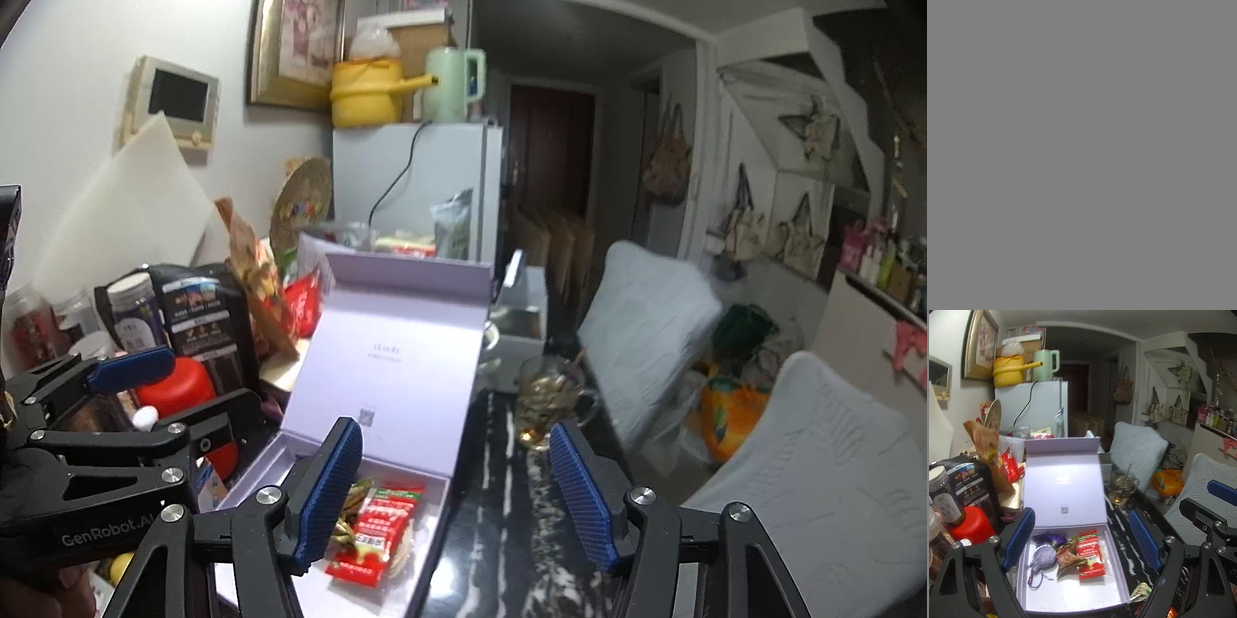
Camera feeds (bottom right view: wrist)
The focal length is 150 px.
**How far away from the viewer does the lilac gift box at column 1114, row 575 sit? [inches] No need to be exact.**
~10 in

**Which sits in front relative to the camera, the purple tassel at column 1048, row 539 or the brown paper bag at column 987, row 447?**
The brown paper bag

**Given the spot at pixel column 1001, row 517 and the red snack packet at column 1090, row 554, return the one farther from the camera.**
The spot at pixel column 1001, row 517

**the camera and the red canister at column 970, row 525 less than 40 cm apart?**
Yes

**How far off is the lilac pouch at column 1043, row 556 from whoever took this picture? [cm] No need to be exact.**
~28 cm

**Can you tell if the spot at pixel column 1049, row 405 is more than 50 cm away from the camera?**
Yes

